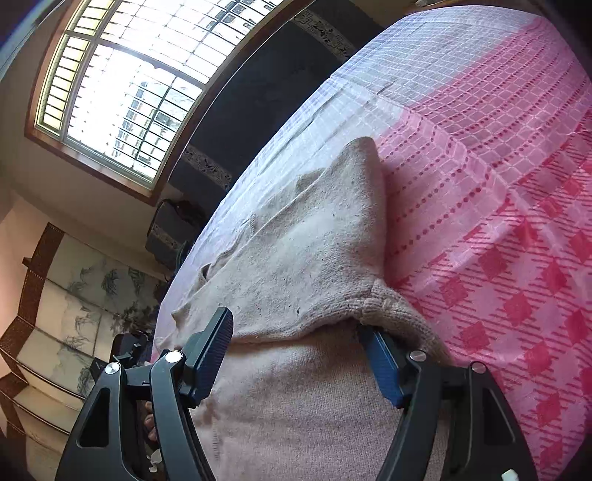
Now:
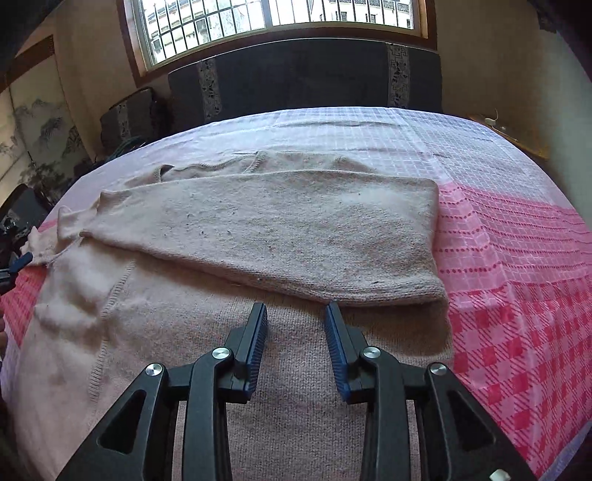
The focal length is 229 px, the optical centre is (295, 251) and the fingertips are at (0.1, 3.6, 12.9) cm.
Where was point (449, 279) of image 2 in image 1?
[435, 235]
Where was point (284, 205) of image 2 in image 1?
[263, 264]
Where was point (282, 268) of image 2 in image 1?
[266, 322]
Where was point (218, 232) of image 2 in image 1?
[234, 310]
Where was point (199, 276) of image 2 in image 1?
[242, 348]
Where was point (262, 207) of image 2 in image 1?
[252, 274]
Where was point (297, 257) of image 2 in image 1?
[273, 309]
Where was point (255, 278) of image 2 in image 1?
[255, 337]
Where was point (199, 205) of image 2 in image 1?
[222, 293]
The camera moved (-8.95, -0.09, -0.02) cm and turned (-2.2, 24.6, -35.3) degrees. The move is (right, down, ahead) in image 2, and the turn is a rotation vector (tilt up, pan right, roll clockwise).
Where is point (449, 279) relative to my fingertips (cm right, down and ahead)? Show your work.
In image 1: (435, 235)
Lens distortion: too large to triangulate
Depth: about 13.6 cm
Right of the camera: about 11.1 cm
Down from the camera: about 2.0 cm
From the fingertips = (right, down, depth) - fingertips = (11.1, 2.0, 13.6) - (0.1, 3.6, 12.9) = (11.0, -1.6, 0.7) cm
Between the fingers? no
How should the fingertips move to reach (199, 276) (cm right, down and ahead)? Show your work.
In image 1: (242, 348)
Lens distortion: small
Corrected for the turn = (242, 348) rotated by (2.2, -24.6, 35.3) degrees = (64, 268)
Disparity in x = 64 - 199 = -135 px
Pixels from centre = 64 - 295 = -231 px
Depth = (focal length * move right - pixels from centre * move ahead) / disparity = (229 * (-8.95) - (-231) * (-0.02)) / (-135) = (-2049.55 - 4.62) / (-135) = -2054.17 / (-135) = 15.2 cm
Right of the camera: about -6.8 cm
Down from the camera: about 1.8 cm
From the fingertips = (right, down, depth) - fingertips = (-6.8, 1.8, 15.2) - (0.1, 3.6, 12.9) = (-6.9, -1.8, 2.3) cm
Between the fingers? no
